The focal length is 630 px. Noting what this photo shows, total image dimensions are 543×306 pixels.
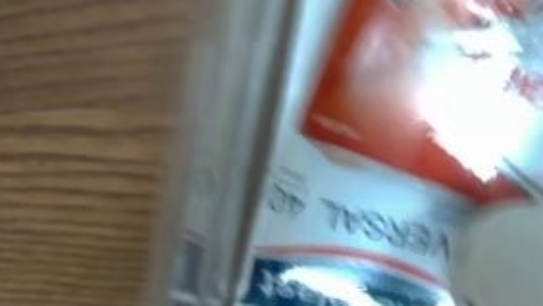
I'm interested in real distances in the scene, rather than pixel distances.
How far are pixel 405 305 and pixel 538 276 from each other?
60 mm

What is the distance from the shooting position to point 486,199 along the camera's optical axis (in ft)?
0.46

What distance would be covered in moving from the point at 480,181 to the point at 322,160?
0.05 m

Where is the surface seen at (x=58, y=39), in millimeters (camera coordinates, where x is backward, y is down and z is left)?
(-230, -37, 69)

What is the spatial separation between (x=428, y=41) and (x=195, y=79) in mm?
104

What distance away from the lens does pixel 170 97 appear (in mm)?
226

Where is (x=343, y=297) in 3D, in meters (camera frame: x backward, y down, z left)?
(-0.182, 0.043, -0.021)

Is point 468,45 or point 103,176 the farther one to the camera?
point 103,176

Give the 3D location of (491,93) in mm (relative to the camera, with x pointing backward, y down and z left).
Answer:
(-137, -14, -50)

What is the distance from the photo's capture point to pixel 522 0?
0.13 metres

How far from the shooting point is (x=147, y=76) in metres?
0.23

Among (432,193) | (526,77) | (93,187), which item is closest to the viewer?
(526,77)

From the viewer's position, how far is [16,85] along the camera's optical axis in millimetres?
236

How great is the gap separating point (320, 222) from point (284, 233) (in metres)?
0.01

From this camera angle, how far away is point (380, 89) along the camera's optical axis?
140 millimetres

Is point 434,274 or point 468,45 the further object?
point 434,274

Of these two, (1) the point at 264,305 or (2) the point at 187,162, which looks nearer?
(1) the point at 264,305

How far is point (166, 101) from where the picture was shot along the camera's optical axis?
22.6 centimetres

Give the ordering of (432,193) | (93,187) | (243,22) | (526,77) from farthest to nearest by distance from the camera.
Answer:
1. (93,187)
2. (243,22)
3. (432,193)
4. (526,77)

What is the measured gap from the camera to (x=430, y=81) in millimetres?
138

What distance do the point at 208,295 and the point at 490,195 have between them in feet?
0.42

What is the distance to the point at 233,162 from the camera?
0.23 meters

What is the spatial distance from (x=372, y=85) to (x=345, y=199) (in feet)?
0.15
